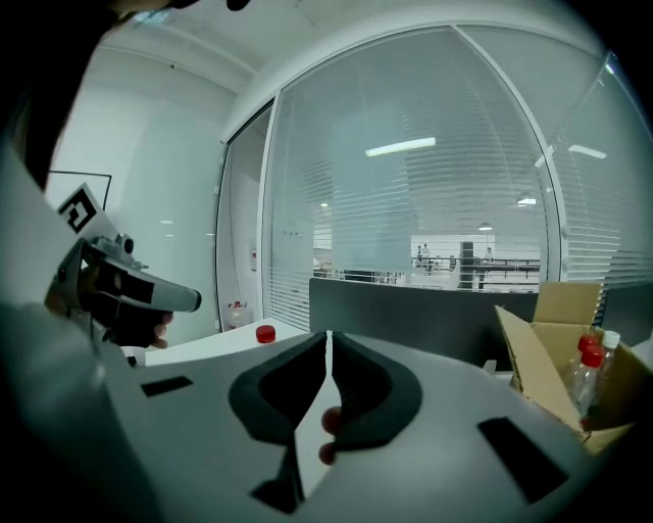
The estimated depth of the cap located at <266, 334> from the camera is 22.0 cm.
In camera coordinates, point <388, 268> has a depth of 51.9 cm.
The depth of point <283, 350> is 7.6 cm.
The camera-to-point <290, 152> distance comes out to 76.2 cm.
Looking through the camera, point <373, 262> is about 54.7 cm away.
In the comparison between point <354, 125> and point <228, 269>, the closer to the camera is point <354, 125>.
